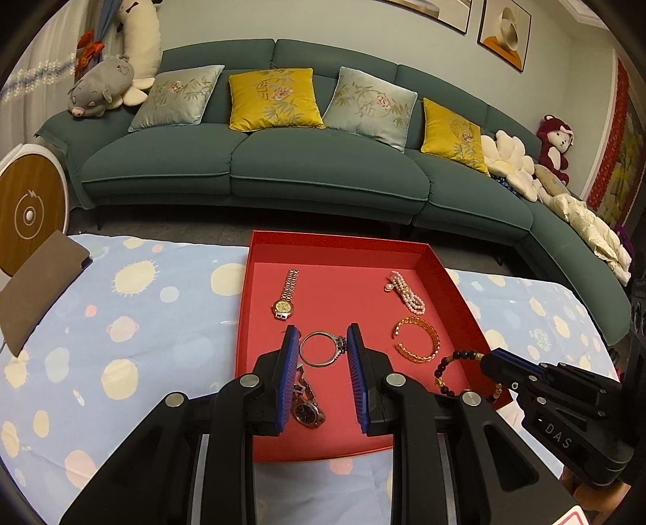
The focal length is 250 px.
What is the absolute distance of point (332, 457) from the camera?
161 mm

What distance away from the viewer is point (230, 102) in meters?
0.941

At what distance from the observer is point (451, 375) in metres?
0.235

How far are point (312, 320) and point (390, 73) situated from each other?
148.9 centimetres

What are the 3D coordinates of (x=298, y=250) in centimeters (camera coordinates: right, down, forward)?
(-3.3, -2.6, 30.9)

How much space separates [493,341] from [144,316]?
43.7 cm

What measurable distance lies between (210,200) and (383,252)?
2.329ft

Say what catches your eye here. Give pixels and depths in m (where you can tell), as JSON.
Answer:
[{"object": "green sofa", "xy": [315, 170], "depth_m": 0.753}, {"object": "silver ring bracelet", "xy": [321, 348]}, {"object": "red tray", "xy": [449, 296], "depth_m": 0.281}, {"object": "brown pouch", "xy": [36, 283]}, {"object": "gold bangle", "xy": [418, 343]}, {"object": "silver watch", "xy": [307, 408], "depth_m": 0.178}]

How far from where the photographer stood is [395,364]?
23.9cm

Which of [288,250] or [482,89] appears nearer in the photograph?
[288,250]

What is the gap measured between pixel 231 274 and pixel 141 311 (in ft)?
0.395

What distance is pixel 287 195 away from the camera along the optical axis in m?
0.786

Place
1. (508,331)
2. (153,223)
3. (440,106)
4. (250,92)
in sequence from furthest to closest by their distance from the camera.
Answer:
(440,106), (153,223), (250,92), (508,331)

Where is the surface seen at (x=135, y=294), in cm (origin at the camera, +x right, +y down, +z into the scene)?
(-22.5, 2.8, 23.6)

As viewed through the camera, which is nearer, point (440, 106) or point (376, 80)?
point (376, 80)

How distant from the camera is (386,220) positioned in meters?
0.936

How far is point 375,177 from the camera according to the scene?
2.585 feet

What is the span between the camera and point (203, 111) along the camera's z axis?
875mm
